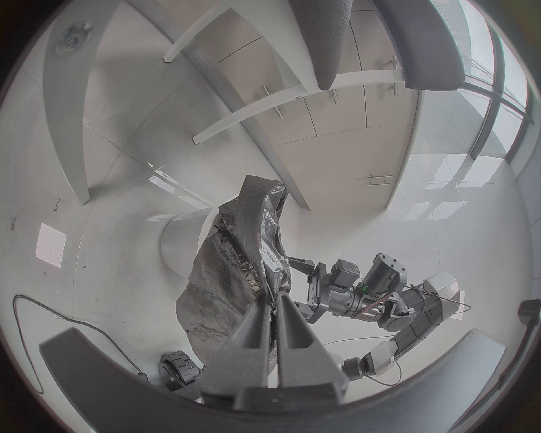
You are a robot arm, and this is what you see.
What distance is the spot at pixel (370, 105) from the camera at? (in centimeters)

Maybe 39.6 cm.

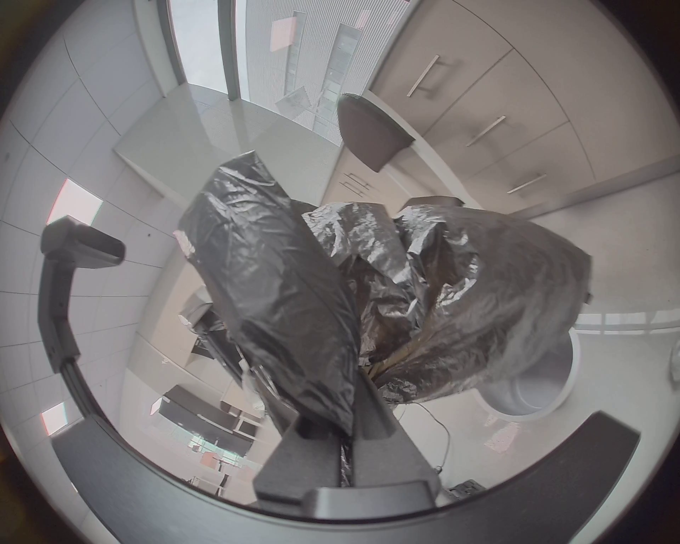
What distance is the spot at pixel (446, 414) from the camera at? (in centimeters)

Maybe 47.7 cm.

